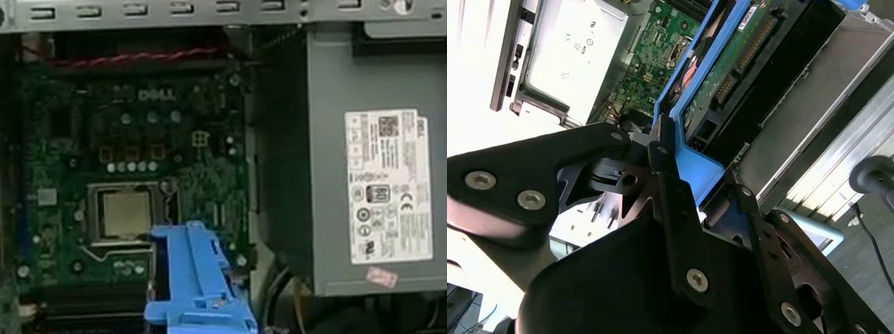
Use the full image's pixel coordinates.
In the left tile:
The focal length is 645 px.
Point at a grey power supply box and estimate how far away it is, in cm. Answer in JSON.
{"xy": [389, 177], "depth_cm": 32.6}
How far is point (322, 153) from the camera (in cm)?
32.5
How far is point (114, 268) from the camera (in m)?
0.46
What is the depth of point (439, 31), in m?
0.31
